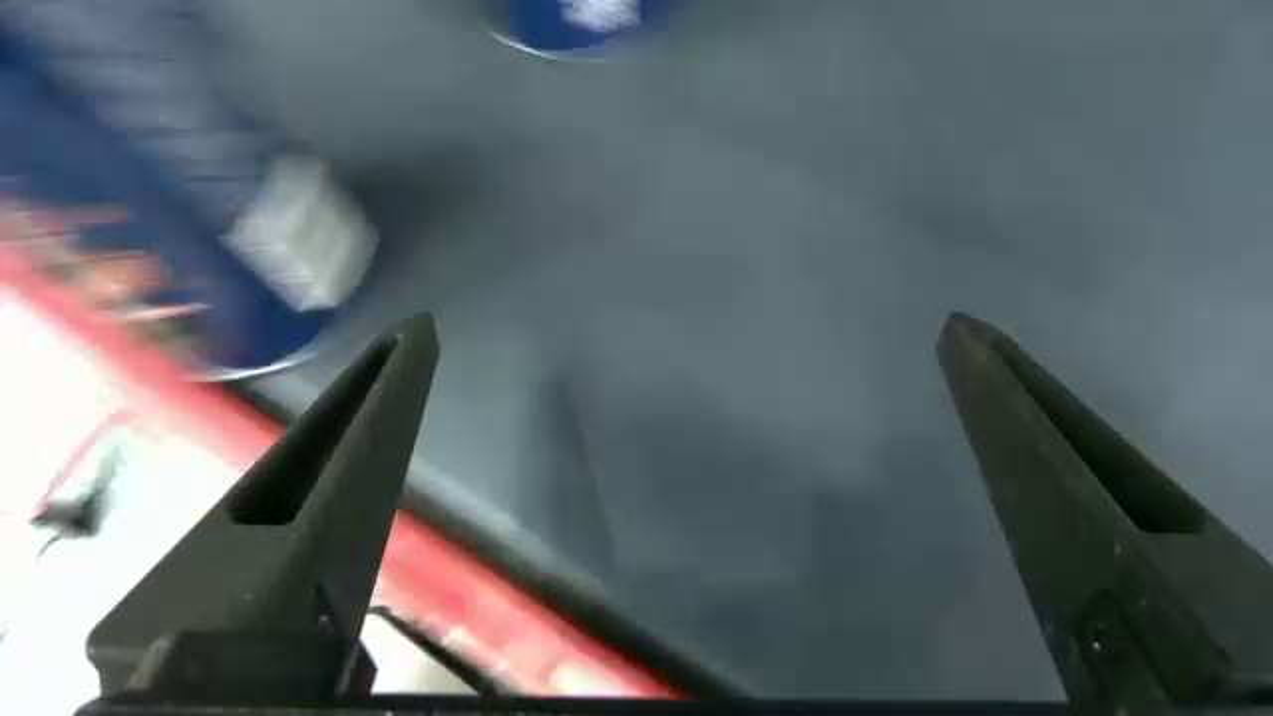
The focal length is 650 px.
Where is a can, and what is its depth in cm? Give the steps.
Position in the image: (559, 28)
Opposite edges: (494, 28), (647, 28)
Size in pixels = 647 − 494 = 153 px
Real size ≈ 5.1 cm
Depth = focal length × real size / size in pixels = 650 × 5.1 / 153 = 21.7 cm
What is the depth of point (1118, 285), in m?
0.179
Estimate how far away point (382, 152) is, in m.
0.201
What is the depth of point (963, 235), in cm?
18.5
